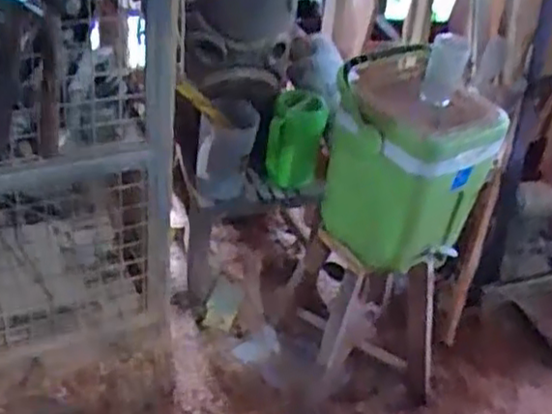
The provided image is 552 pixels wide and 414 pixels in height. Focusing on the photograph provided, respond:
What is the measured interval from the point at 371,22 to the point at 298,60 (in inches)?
28.51

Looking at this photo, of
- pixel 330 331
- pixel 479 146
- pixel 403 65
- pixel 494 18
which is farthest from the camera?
pixel 494 18

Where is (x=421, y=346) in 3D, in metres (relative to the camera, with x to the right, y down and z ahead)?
(0.366, 0.350, 1.760)

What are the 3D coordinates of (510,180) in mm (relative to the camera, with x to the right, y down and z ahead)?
(678, -77, 2037)

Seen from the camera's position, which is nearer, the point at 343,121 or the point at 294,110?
the point at 343,121

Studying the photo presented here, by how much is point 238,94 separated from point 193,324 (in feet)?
2.200

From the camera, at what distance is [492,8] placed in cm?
206.2

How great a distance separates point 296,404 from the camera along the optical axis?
1744 millimetres

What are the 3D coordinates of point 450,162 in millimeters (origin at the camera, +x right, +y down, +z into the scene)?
(326, -82, 1312)

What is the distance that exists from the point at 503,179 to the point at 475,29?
1.493 feet

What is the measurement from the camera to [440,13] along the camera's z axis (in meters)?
2.752

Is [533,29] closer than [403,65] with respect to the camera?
No

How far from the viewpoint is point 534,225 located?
6.772 feet

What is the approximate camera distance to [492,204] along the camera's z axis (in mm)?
2048

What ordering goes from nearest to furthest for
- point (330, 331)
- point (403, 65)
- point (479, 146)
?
point (479, 146)
point (403, 65)
point (330, 331)

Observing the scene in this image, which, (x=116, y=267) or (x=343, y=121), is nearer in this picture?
(x=343, y=121)

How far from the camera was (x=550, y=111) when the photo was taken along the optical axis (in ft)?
7.446

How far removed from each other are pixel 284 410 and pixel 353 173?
25.79 inches

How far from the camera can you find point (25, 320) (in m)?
1.580

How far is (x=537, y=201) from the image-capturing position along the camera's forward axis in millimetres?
2010

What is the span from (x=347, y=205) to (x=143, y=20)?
571 mm

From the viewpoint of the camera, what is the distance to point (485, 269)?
2.109 metres

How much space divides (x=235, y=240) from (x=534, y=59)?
1.047 meters
